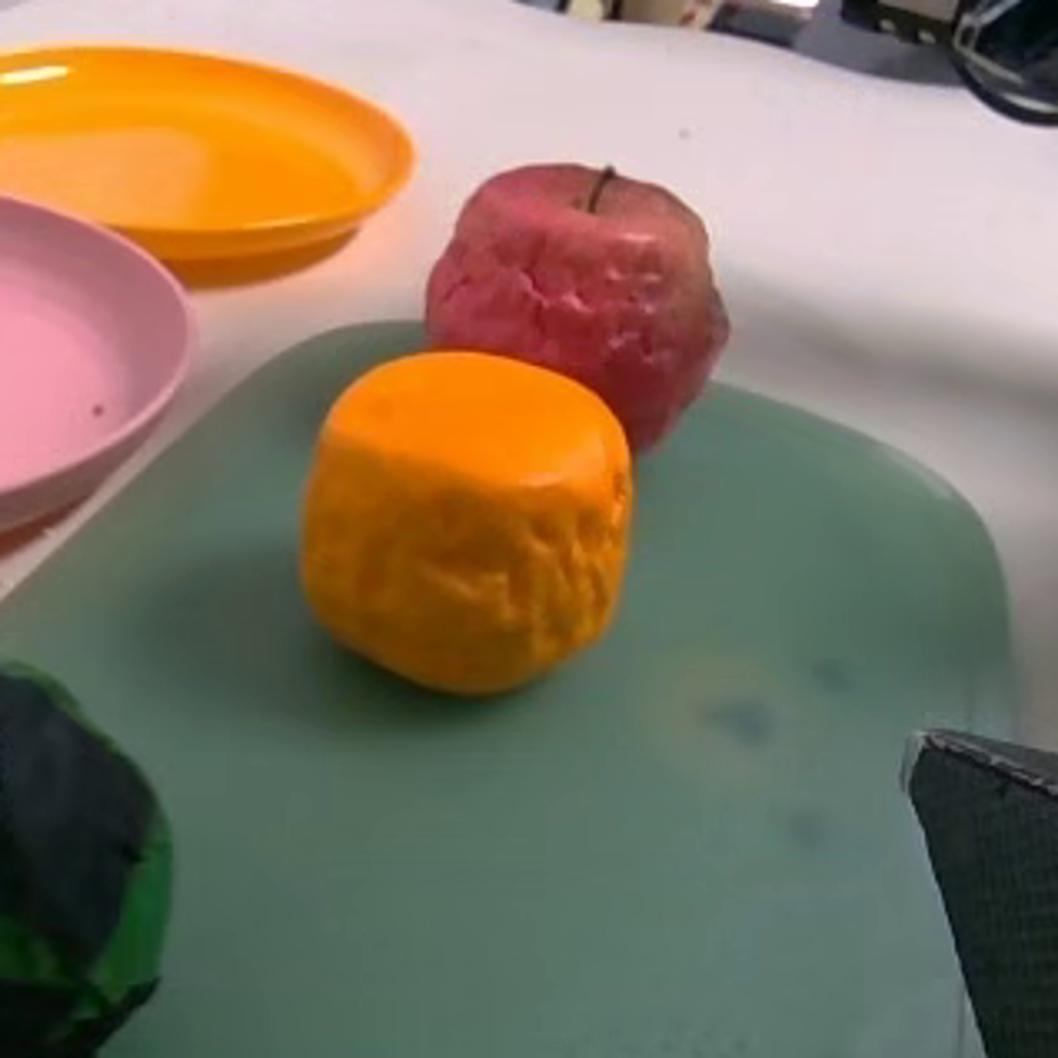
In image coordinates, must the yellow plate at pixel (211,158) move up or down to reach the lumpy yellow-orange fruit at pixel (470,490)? down
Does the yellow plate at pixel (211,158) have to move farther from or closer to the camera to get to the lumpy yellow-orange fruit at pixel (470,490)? closer
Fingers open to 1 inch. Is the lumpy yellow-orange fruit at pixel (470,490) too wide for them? yes
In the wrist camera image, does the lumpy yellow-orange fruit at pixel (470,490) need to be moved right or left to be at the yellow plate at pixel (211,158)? left
